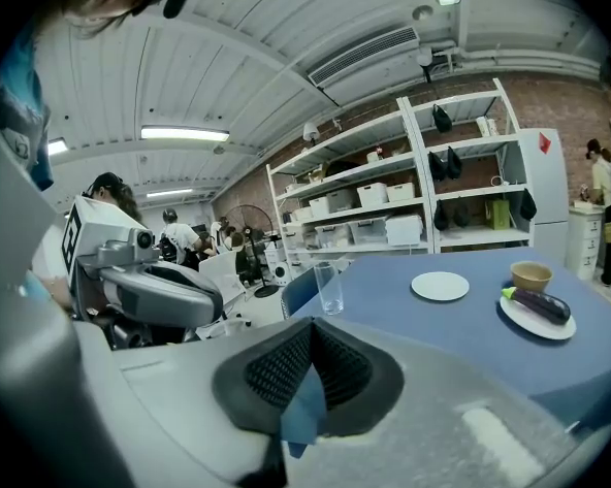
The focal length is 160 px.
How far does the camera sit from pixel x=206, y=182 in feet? 13.0 ft
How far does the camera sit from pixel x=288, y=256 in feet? 8.0 ft
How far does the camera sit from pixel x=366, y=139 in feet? 5.3 ft
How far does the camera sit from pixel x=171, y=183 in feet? 10.6 ft
